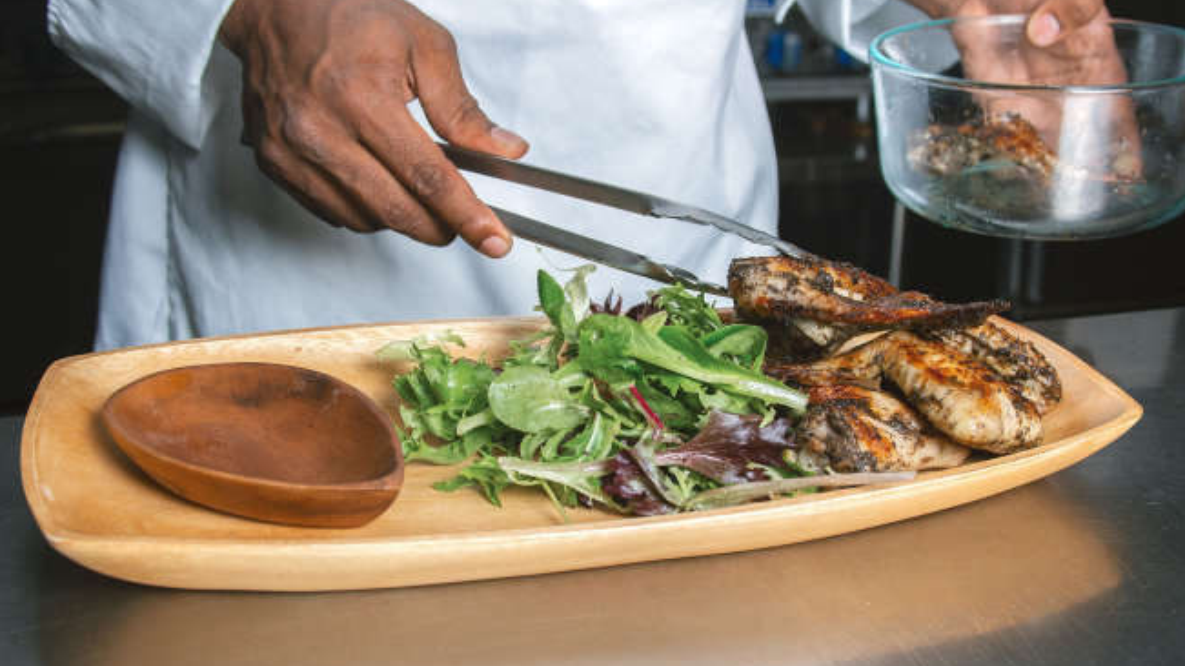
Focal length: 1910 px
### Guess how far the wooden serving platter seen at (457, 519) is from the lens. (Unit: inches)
33.2 in

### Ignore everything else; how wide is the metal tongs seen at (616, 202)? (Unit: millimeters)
37 mm

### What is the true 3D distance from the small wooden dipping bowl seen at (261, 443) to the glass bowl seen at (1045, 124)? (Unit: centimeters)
44.7 cm

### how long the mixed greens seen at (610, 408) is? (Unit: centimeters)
21.7 cm

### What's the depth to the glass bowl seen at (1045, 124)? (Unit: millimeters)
1018 mm

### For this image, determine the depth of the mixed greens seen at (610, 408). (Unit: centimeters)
90.0 cm

